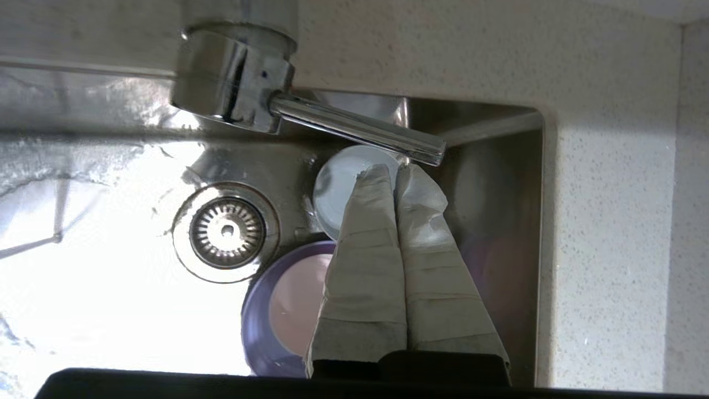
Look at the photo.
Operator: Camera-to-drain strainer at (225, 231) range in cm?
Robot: Measured from the camera, the drain strainer at (225, 231) is 41.2 cm away.
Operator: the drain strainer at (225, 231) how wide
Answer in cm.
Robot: The span of the drain strainer at (225, 231) from edge to edge is 11.6 cm.
